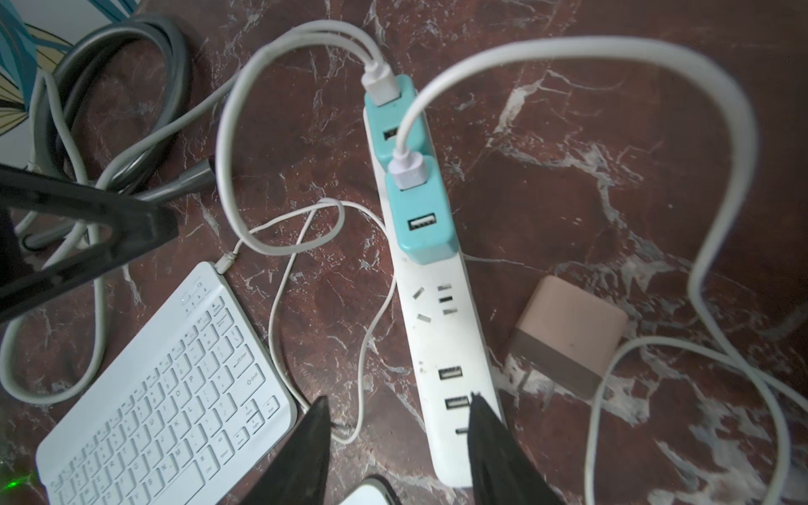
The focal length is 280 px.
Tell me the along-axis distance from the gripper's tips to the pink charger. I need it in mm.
45 millimetres.
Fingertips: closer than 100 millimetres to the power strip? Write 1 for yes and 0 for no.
1
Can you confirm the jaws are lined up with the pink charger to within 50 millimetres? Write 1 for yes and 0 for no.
0
